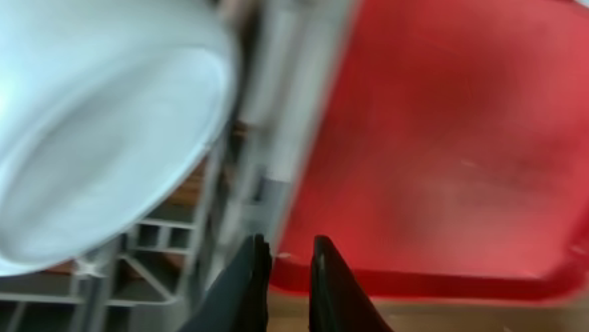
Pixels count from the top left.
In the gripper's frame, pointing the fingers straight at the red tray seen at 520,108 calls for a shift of 14.8 centimeters to the right and 5.2 centimeters down.
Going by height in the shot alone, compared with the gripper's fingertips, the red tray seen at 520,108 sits higher.
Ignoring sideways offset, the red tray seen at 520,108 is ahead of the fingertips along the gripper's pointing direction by 17.7 centimeters.
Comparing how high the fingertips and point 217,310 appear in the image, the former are higher.
